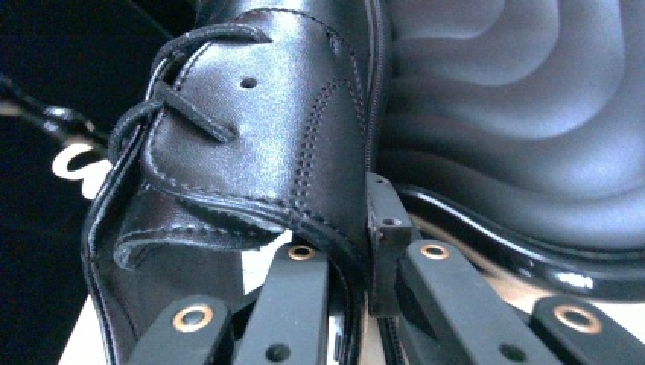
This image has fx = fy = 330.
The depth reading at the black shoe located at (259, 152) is 7.7 cm.
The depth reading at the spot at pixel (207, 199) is 7.0 cm.
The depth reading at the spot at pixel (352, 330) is 8.5 cm.
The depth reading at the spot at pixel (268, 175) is 7.5 cm.
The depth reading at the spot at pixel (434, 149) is 16.4 cm.
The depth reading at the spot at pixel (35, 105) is 13.6 cm.
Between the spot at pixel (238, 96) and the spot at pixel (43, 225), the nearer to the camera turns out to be the spot at pixel (238, 96).
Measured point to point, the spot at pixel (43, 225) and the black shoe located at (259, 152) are 122.4 cm apart.
